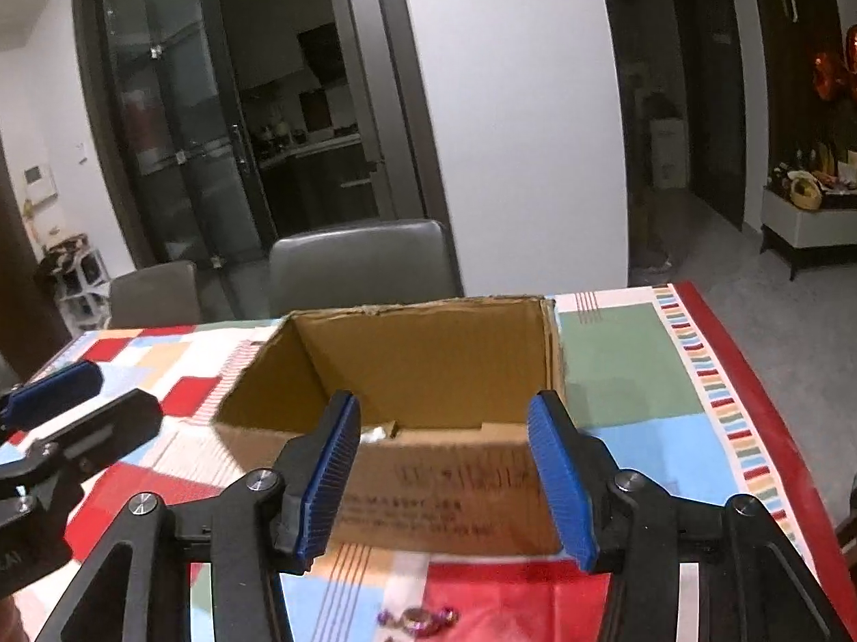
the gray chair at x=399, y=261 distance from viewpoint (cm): 70
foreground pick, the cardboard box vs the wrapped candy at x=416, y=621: wrapped candy
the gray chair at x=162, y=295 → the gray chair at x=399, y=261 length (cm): 57
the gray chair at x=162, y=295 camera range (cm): 80
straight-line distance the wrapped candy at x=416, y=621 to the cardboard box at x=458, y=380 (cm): 21
